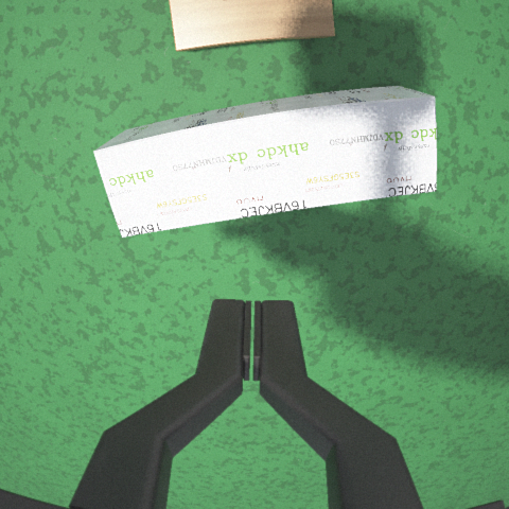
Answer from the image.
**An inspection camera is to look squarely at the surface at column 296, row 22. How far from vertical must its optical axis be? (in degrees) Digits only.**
0

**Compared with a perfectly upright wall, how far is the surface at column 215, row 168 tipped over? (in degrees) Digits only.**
90

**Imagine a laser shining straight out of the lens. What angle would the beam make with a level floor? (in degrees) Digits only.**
60

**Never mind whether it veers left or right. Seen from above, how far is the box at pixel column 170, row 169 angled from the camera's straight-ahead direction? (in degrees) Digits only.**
79

